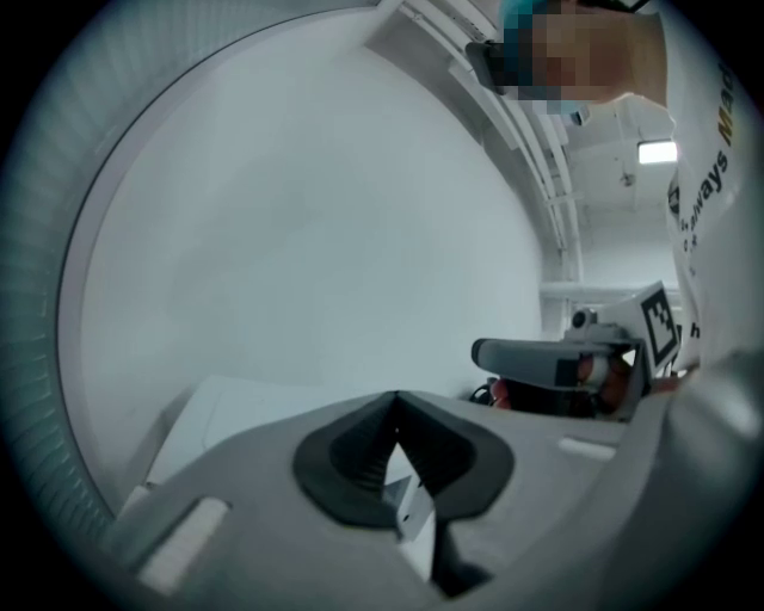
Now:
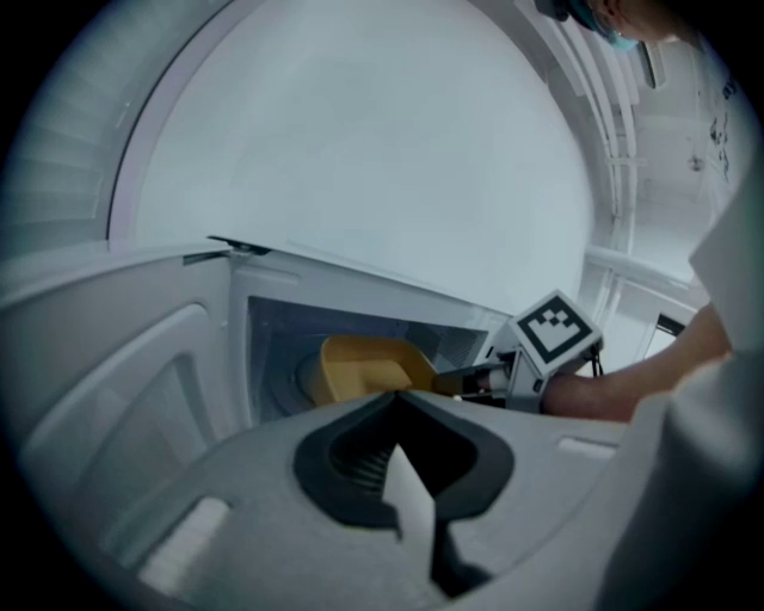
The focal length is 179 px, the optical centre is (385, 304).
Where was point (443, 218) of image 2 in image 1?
[382, 320]
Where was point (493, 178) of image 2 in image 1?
[432, 263]
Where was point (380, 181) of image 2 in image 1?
[310, 300]
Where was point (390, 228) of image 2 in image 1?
[326, 343]
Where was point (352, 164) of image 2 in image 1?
[280, 286]
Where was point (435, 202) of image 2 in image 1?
[371, 306]
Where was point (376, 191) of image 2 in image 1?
[307, 310]
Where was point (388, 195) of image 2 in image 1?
[320, 311]
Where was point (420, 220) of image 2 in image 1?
[357, 328]
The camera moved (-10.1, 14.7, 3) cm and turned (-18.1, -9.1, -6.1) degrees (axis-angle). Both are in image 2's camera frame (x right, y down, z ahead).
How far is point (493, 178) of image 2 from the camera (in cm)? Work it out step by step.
Same point in image 1: (432, 263)
Lens distortion: too large to triangulate
Depth ≈ 55.5 cm
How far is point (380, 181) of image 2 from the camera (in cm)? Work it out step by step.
Same point in image 1: (310, 300)
Lens distortion: too large to triangulate
Depth ≈ 41.4 cm
